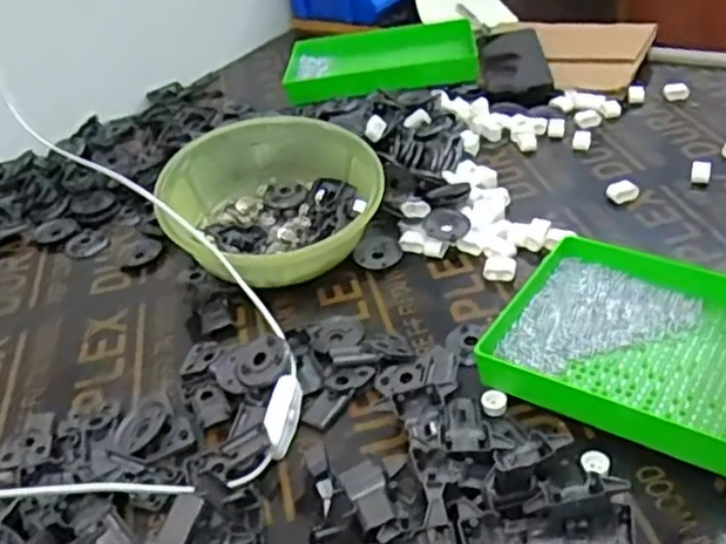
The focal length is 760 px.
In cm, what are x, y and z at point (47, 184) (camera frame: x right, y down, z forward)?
(-33.7, -9.4, 83.6)

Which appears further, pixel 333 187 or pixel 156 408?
pixel 333 187

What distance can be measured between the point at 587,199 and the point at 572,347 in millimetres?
226

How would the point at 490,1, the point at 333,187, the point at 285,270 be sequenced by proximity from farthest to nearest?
the point at 490,1, the point at 333,187, the point at 285,270

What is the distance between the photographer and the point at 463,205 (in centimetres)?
69.2

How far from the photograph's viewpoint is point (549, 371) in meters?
0.514

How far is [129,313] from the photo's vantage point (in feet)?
2.147

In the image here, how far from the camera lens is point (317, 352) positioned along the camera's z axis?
57.0 cm

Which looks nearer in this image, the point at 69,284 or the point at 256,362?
the point at 256,362

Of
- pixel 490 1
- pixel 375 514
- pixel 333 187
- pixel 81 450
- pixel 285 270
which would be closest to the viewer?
pixel 375 514

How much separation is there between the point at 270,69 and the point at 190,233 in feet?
1.994

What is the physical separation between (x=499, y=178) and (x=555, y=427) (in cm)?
32.6

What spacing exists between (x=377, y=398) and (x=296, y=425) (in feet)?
0.203

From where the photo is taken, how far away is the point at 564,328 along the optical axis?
1.752ft

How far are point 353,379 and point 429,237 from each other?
0.177 metres

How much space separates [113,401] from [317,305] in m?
0.175

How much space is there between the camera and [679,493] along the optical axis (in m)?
0.437

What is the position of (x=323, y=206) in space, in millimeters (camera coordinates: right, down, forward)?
(-36, -59, 690)

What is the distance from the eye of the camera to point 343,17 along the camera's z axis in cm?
120.9

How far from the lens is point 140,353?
2.016 ft

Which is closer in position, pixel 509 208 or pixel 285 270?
pixel 285 270

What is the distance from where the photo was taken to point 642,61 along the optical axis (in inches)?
35.83

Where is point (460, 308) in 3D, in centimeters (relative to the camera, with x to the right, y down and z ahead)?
(7.8, 3.0, 60.4)
